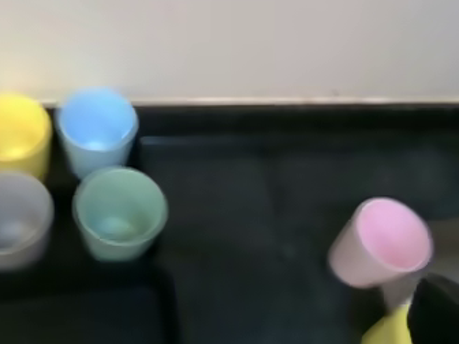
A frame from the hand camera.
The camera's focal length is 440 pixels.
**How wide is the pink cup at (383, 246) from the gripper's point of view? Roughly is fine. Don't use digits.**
eleven centimetres

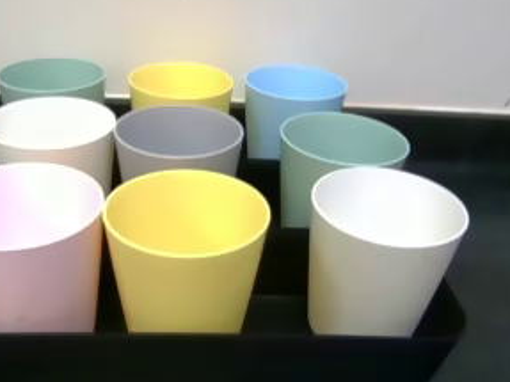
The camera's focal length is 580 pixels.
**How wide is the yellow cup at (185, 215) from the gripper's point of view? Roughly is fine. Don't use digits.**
six centimetres

